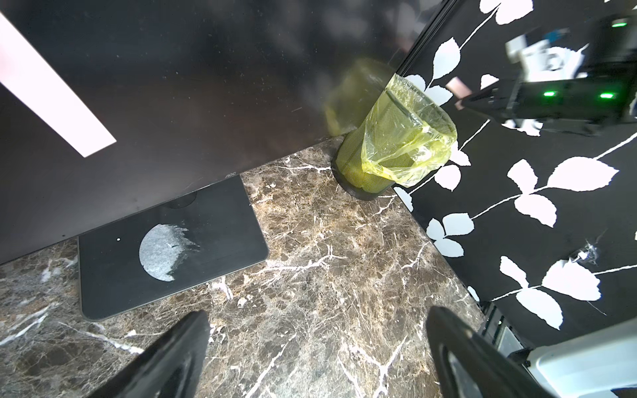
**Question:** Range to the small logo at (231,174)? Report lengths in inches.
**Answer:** 11.1 in

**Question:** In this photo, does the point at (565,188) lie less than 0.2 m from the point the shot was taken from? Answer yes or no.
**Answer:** no

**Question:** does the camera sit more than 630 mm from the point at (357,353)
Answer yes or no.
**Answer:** no

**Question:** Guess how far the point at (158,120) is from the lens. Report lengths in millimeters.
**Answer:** 161 mm

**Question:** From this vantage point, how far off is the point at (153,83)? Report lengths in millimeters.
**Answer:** 140 mm

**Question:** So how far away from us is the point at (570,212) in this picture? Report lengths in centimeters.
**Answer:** 53.9 cm

